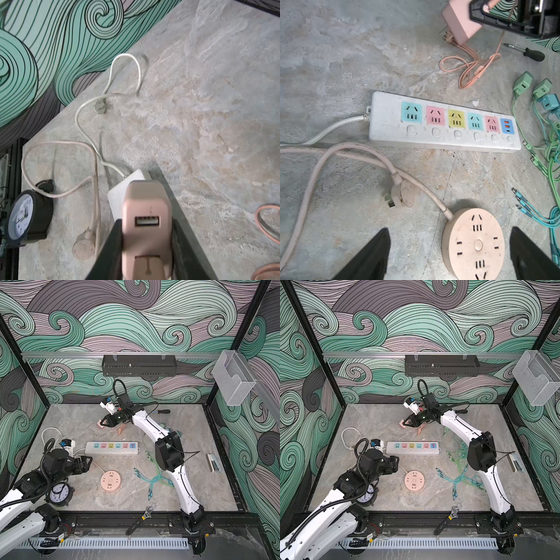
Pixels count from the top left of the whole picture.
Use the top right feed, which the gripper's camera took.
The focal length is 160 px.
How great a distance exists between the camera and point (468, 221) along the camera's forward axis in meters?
0.232

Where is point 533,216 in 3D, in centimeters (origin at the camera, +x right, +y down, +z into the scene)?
(24.1, 15.3, 29.1)

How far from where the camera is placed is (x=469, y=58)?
1.313 feet

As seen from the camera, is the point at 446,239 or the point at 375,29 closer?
the point at 446,239

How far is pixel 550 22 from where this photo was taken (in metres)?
0.135

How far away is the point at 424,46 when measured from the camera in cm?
37.2

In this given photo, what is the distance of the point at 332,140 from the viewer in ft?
0.854

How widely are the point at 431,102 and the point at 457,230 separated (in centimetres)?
20.3

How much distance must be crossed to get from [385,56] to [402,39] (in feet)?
0.205

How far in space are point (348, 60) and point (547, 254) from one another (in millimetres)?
521

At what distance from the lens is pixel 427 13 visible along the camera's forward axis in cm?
41.2

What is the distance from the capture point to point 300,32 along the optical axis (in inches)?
12.11

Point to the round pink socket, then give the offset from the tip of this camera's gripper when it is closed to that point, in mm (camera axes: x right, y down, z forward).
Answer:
(473, 243), offset (63, 94, 132)

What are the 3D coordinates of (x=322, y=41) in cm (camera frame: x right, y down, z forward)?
(-16.1, -15.8, 31.2)

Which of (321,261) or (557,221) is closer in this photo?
(321,261)

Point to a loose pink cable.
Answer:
(471, 70)

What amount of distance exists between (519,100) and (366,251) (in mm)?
471

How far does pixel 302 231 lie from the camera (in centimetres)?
21.8

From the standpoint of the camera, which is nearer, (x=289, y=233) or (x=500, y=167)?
(x=289, y=233)
